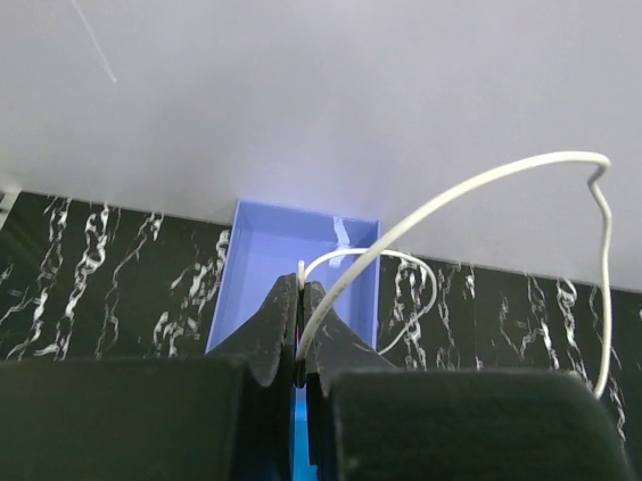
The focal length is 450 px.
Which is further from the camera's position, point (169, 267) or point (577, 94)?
point (169, 267)

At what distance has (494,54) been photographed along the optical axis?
0.301 metres

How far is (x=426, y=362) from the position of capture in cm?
52.6

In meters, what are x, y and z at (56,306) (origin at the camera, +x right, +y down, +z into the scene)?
(-0.301, 0.075, 0.495)

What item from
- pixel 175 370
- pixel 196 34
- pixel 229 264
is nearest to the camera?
pixel 175 370

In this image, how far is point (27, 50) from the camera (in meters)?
0.340

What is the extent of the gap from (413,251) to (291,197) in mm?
187

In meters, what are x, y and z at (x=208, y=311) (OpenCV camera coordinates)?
(-0.131, 0.082, 0.517)

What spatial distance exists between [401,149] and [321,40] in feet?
0.438

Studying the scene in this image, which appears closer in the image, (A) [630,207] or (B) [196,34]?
(B) [196,34]

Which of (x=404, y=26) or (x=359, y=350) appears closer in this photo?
(x=359, y=350)

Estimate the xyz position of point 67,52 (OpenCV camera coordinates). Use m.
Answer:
(-0.199, -0.147, 0.338)

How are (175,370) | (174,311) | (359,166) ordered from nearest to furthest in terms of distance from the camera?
(175,370) < (359,166) < (174,311)

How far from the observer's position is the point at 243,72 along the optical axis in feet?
1.111

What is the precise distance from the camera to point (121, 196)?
53.6 centimetres

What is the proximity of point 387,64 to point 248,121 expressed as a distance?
134 mm

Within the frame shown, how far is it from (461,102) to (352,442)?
0.352 metres

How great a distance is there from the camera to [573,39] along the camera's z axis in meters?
0.285

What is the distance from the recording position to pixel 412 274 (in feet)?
1.887

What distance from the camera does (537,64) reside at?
30.5 centimetres

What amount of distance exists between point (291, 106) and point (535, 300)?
41.7cm

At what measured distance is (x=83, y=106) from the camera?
0.393m

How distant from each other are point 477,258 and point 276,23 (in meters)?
0.403
